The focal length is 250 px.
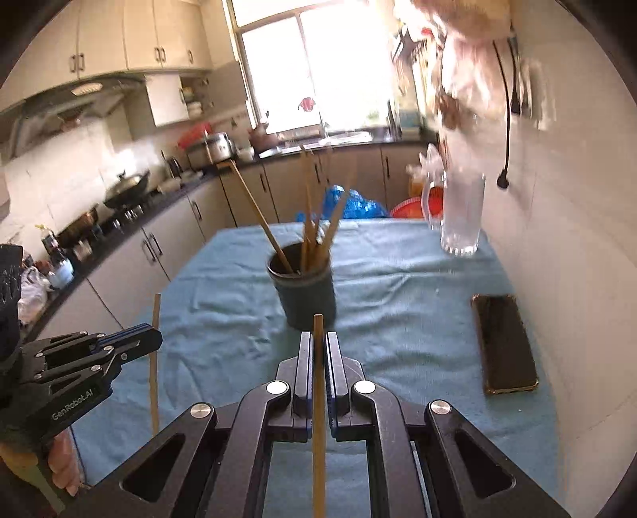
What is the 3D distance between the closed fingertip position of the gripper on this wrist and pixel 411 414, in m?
0.069

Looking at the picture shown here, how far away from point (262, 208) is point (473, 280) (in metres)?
1.498

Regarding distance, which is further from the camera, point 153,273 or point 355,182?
point 355,182

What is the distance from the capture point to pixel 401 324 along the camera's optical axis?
12.32 inches

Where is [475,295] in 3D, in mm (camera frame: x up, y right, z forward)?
(-31, 251, 319)

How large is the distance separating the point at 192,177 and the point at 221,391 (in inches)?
59.25

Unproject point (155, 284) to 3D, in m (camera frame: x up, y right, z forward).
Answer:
(-0.046, -0.804, 1.059)

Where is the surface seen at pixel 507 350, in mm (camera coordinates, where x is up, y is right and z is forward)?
(-95, 243, 224)

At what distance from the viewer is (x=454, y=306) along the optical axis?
0.316 m

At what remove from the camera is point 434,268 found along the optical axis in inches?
15.29

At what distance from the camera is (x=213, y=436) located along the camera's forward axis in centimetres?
5.8

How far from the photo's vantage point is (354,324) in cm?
33.0

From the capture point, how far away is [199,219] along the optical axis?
137.1 centimetres

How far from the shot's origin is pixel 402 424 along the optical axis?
0.061 metres

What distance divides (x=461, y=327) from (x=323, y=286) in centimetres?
19.8

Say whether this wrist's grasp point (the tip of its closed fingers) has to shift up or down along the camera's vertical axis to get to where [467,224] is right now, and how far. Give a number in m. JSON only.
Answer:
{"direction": "up", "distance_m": 0.128}

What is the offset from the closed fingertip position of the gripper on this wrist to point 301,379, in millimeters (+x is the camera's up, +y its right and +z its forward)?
(-2, -6, -43)

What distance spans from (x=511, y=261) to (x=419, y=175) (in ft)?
2.309

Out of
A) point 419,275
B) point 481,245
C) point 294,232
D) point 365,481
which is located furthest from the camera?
point 294,232

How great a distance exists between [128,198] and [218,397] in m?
1.329

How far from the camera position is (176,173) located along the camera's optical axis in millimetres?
1558

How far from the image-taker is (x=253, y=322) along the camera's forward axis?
0.367 metres

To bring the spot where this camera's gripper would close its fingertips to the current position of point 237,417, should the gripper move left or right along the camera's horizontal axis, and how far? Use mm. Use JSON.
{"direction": "left", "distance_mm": 25}

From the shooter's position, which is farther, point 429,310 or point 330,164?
point 330,164

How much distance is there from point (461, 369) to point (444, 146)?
1173 mm

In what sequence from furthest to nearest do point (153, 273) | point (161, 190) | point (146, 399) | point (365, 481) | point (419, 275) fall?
point (161, 190), point (153, 273), point (419, 275), point (146, 399), point (365, 481)

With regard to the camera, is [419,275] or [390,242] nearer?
[419,275]
